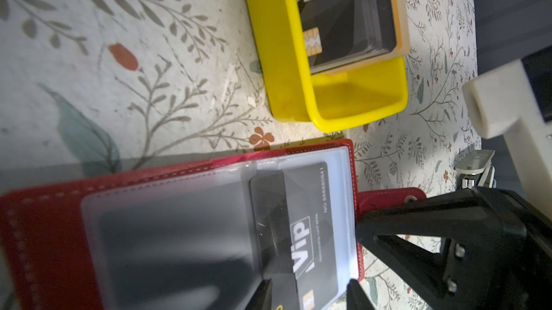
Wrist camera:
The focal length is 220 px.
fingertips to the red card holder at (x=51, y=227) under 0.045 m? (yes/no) No.
